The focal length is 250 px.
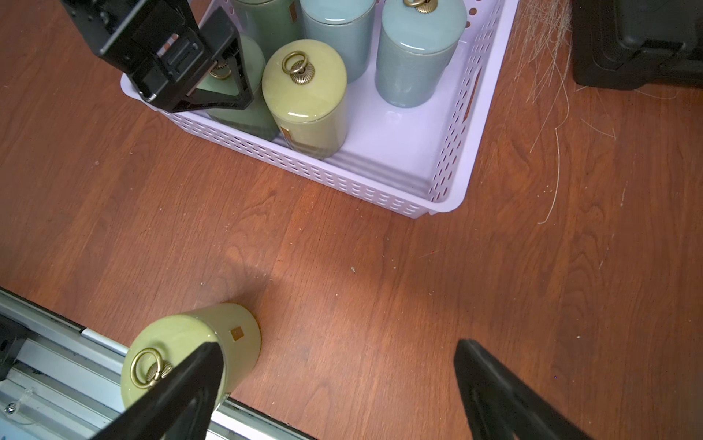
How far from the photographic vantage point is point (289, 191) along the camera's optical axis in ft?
0.971

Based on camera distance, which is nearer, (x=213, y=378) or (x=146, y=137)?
(x=213, y=378)

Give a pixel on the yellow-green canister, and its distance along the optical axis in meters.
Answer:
(304, 84), 0.214 meters

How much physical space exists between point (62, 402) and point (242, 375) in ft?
0.683

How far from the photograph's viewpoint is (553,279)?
0.862 ft

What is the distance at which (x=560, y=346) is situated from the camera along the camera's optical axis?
0.250m

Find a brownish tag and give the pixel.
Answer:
[287,134]

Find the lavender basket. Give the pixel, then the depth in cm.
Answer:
(381, 186), 20.7 cm

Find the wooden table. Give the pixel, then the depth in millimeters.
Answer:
[381, 286], 270 millimeters

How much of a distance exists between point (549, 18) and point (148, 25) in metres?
0.453

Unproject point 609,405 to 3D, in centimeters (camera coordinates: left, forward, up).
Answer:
(-26.0, 23.8, -17.0)

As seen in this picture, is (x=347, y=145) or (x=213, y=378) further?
(x=347, y=145)

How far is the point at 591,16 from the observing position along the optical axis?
28.5cm

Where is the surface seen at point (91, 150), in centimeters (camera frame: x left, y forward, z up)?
(32.2, 31.8, 8.0)

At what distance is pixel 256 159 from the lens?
12.04 inches

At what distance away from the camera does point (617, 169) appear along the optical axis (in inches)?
11.13

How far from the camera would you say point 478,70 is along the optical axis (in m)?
0.255

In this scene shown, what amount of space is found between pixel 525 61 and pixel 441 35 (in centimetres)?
17.4

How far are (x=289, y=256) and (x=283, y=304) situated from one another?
0.049 metres

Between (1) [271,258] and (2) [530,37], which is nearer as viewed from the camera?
(1) [271,258]

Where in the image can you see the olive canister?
(183,339)

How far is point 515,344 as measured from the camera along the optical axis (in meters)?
0.252
